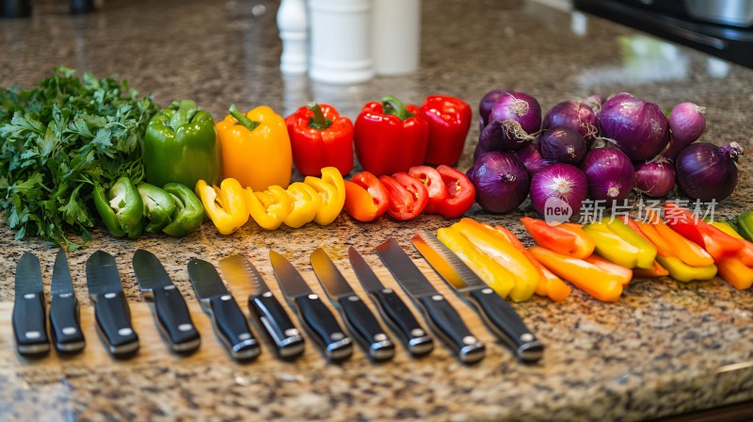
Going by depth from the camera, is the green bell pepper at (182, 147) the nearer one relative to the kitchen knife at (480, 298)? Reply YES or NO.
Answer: NO.
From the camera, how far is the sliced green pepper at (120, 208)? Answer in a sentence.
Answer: That's 1.37 m.
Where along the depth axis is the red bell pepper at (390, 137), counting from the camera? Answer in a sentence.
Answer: The red bell pepper at (390, 137) sits about 1.54 m away.
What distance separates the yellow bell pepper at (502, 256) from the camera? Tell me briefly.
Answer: Roughly 1.30 m from the viewpoint.
